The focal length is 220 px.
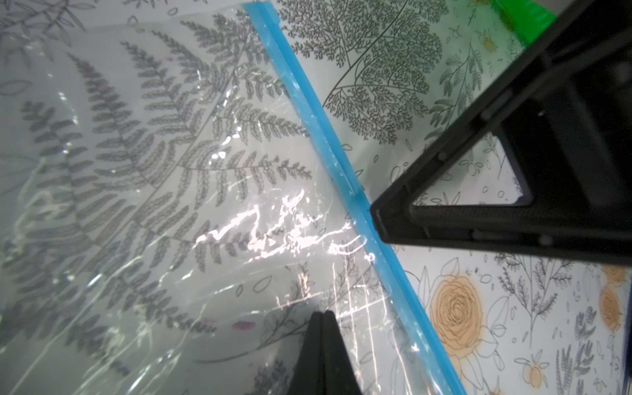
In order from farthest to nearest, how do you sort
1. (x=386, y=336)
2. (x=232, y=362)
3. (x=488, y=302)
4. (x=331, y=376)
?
(x=488, y=302) → (x=386, y=336) → (x=232, y=362) → (x=331, y=376)

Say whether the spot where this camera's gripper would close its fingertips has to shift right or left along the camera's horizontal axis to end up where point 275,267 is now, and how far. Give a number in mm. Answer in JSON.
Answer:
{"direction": "left", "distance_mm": 19}

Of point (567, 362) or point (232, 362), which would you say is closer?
point (232, 362)

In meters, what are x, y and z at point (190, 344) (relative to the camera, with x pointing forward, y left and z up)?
(0.082, 0.047, -0.051)

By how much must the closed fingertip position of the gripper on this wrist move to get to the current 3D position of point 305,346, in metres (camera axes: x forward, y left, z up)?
(-0.021, 0.005, 0.003)

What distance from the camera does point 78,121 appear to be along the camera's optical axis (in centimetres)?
8.1

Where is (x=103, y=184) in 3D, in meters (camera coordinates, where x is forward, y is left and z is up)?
(0.081, 0.079, 0.004)

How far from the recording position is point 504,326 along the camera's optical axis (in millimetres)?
134

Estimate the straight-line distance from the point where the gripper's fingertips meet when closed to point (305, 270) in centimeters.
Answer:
2.1

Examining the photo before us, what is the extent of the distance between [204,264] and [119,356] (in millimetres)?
36

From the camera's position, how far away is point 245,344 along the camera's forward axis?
0.087 metres

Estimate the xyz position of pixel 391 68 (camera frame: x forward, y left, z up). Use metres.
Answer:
(0.137, -0.044, 0.074)

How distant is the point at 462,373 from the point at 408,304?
48 mm

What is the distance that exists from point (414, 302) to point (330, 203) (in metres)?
0.066

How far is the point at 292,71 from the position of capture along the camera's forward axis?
0.114m

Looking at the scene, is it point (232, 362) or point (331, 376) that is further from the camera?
point (232, 362)

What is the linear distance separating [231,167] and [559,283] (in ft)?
0.751

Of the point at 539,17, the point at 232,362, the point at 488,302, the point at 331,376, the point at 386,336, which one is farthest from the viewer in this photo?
the point at 539,17

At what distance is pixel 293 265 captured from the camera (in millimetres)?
99

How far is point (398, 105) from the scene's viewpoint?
0.442 ft

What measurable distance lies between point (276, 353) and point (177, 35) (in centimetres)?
13.4

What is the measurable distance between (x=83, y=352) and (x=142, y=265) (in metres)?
0.028

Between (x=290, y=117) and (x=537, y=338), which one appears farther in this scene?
(x=537, y=338)

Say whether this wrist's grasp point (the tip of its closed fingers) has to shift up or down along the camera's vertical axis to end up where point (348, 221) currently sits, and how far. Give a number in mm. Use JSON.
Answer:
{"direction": "up", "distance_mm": 39}

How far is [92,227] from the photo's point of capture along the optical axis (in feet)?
0.255

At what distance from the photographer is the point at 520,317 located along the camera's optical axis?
0.459 ft

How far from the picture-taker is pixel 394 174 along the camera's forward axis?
0.411 feet
